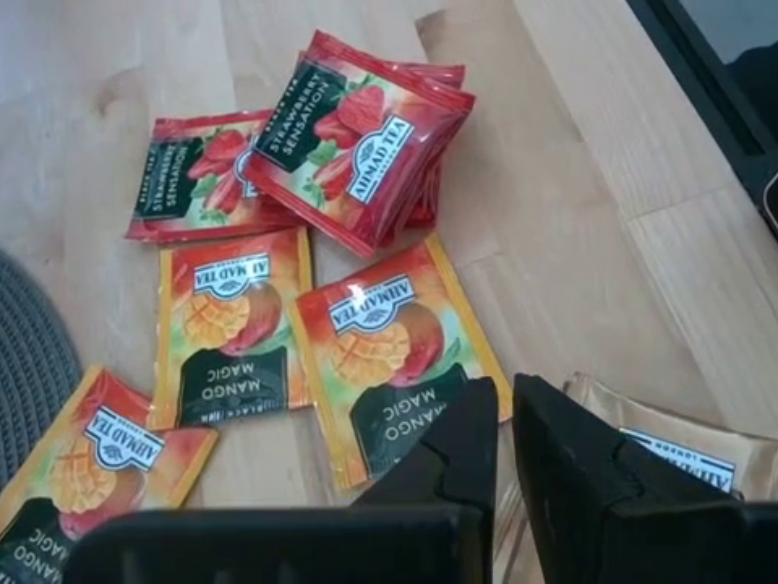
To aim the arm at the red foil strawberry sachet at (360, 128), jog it 4 centimeters left and 5 centimeters up.
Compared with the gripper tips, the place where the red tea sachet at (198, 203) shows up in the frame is higher.
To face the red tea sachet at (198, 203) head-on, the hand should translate 12 centimeters left and 2 centimeters up.
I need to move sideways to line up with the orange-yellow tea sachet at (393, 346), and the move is 3 centimeters left.
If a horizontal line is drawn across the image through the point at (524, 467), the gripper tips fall above it.
